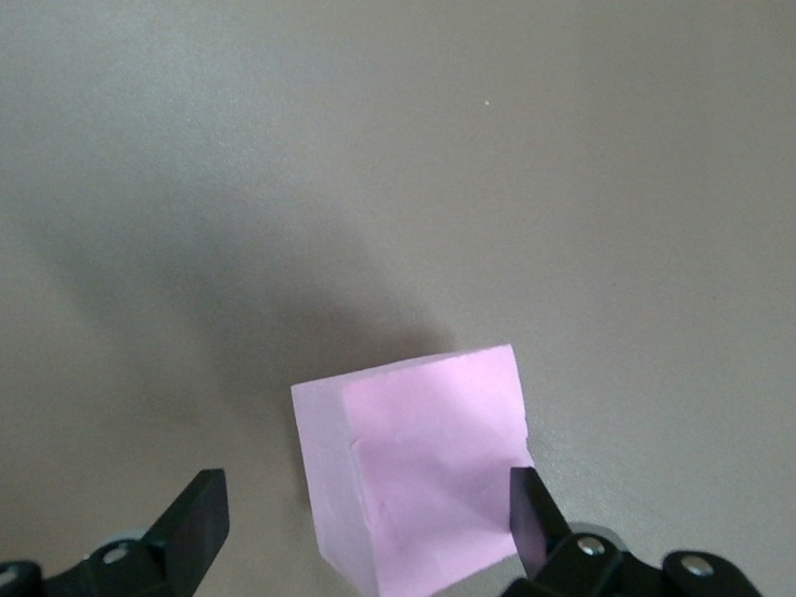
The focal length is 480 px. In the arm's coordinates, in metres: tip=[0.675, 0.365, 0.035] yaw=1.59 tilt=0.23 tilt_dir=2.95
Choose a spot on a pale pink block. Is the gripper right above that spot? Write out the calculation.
Pale pink block: pixel (413, 442)
Spot straight below the gripper: (369, 475)
Offset right in the picture ≈ 0.013 m
Offset up in the picture ≈ 0.016 m
Picture right, in the arm's axes = (cos(yaw), sin(yaw)) = (cos(1.59), sin(1.59)) = (-0.019, 1.000)
Picture up, in the arm's axes = (-sin(yaw), cos(yaw)) = (-1.000, -0.019)
Move = offset right × picture right + offset up × picture up = 0.013 × (-0.019, 1.000) + 0.016 × (-1.000, -0.019) = (-0.016, 0.013) m
Goal = tip + move = (0.675, 0.365) + (-0.016, 0.013) = (0.659, 0.378) m
Length of the move = √((-0.016)² + 0.013²) = 0.021 m
Lined up (within 0.02 m)? 0.021 ≥ 0.02, so no
